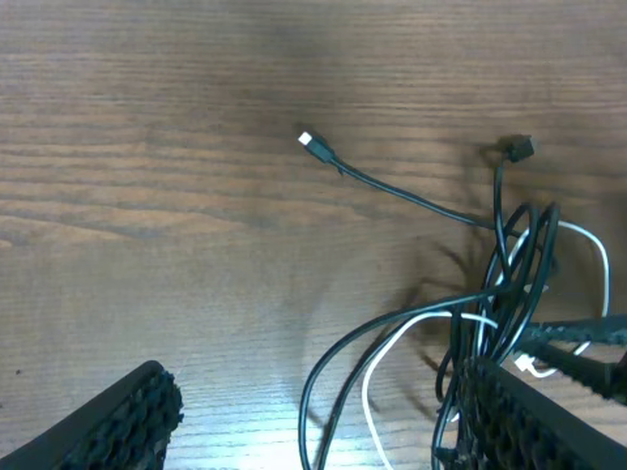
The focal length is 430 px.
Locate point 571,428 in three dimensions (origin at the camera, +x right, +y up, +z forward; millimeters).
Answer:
(40, -30, 64)

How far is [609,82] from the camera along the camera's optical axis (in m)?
0.363

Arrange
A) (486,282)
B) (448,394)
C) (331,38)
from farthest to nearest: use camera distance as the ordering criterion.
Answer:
(331,38) → (486,282) → (448,394)

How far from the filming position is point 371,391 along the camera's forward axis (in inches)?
11.97

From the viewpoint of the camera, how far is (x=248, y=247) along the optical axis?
1.007ft

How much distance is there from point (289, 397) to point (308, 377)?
1.9cm

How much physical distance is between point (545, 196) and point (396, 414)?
20.9 cm

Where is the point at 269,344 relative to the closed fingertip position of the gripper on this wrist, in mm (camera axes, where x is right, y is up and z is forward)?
(-30, -43, 205)

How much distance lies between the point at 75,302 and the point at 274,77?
0.217 metres

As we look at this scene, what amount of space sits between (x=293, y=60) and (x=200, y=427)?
27.7cm

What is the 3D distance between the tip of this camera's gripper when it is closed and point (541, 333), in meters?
0.204

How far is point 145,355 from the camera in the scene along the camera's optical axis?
0.289m

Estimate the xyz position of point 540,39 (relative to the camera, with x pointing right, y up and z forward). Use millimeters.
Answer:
(195, 168, 361)

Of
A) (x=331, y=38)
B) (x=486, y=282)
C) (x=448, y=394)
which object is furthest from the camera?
(x=331, y=38)

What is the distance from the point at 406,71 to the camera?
13.43 inches

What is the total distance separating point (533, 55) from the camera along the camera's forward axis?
1.174ft

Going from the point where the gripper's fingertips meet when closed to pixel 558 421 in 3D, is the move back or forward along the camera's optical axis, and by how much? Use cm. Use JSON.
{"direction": "back", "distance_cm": 2.9}

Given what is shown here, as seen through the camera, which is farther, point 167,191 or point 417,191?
point 417,191

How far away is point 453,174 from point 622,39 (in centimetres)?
20.9

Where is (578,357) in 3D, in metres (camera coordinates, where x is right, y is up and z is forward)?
(0.153, -0.071, 0.243)

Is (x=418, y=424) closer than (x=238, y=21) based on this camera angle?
Yes

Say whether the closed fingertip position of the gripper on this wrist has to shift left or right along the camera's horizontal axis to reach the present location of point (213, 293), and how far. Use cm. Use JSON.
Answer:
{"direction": "left", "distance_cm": 7.0}

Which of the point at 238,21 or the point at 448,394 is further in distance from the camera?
the point at 238,21

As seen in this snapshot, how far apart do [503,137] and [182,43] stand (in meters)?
0.264

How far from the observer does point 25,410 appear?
275 millimetres

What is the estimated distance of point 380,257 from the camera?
31.8cm

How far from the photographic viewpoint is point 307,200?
0.317 meters
